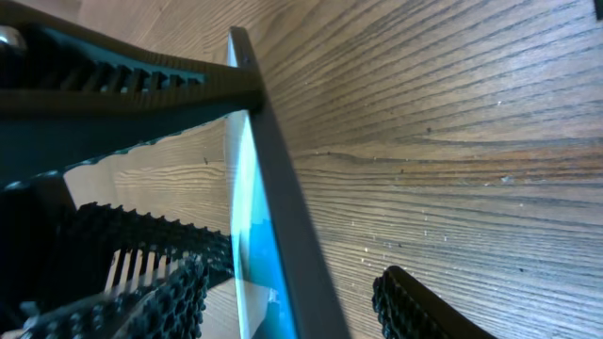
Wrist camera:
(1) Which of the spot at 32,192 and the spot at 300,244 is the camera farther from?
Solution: The spot at 32,192.
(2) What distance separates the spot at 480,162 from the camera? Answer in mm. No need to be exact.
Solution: 176 mm.
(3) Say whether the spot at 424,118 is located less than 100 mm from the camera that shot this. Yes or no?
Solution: No.
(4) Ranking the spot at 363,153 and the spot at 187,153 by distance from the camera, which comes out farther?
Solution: The spot at 187,153.
